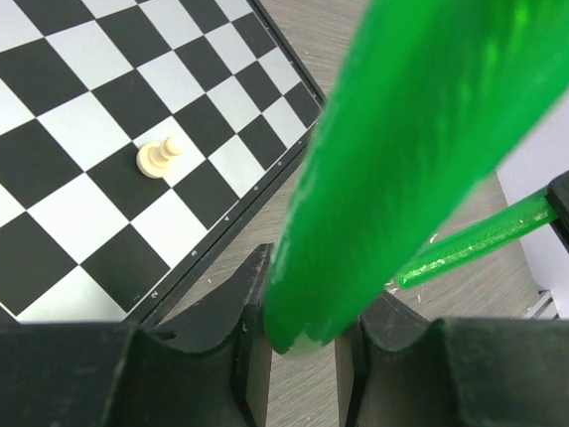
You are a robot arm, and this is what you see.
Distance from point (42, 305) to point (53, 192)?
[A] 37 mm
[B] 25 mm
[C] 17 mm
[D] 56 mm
D
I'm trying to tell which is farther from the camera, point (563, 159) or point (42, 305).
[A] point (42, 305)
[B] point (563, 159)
B
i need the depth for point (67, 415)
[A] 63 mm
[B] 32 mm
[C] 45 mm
B
